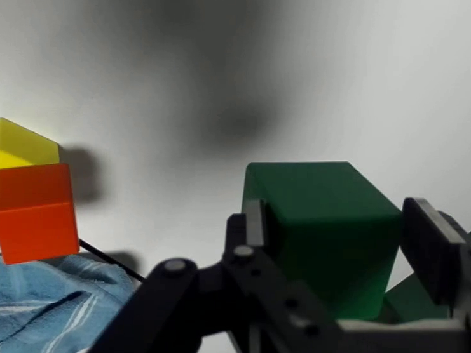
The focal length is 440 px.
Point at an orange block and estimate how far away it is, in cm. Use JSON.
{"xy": [31, 202], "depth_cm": 29.2}
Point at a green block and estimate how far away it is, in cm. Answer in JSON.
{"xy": [336, 224], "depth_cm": 15.5}
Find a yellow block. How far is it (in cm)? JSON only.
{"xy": [14, 148], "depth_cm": 32.5}
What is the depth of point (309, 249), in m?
0.157
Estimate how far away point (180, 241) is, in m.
0.495
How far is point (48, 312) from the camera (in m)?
0.424
